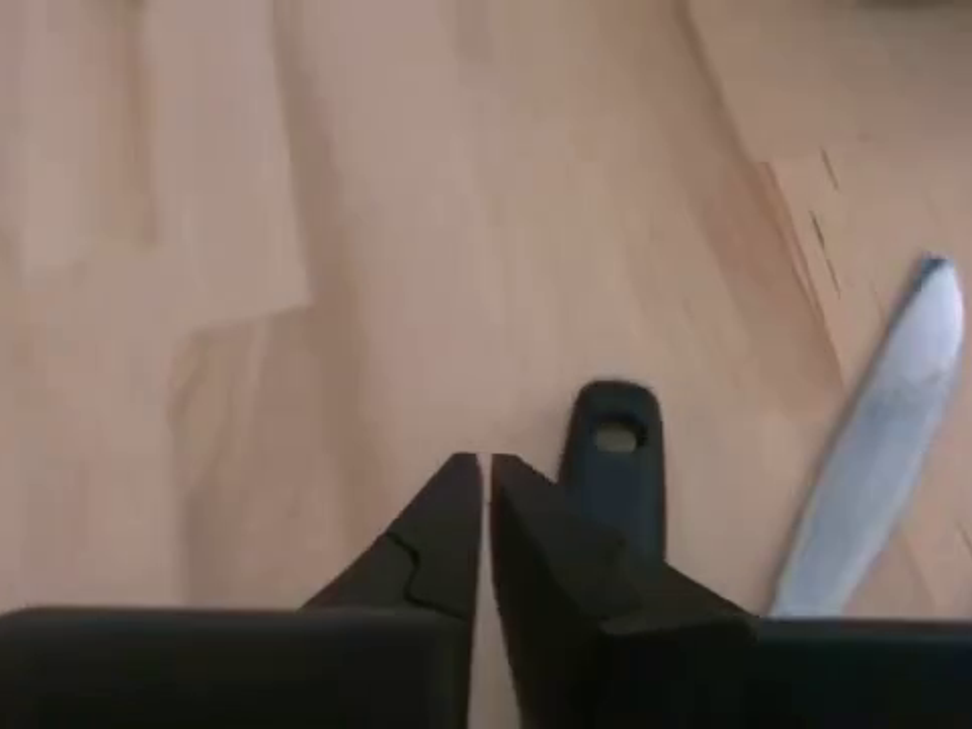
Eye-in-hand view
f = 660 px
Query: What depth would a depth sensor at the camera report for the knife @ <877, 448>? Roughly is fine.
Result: Depth: 17 centimeters.
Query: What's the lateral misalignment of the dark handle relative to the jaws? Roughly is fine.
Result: 4 centimeters to the right.
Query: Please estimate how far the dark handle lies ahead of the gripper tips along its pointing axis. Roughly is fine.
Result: About 5 centimeters.
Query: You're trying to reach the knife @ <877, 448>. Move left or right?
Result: Right, judging by the image.
